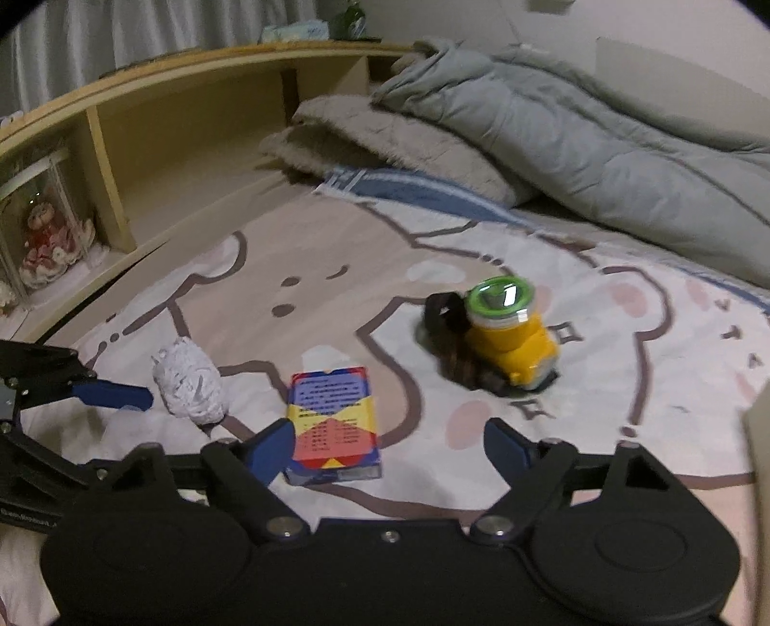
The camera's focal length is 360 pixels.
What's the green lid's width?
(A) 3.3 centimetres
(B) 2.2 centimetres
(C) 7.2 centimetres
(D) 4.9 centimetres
D

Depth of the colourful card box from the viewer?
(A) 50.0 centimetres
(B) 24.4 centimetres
B

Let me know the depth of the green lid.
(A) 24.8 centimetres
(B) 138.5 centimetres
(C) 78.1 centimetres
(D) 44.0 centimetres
A

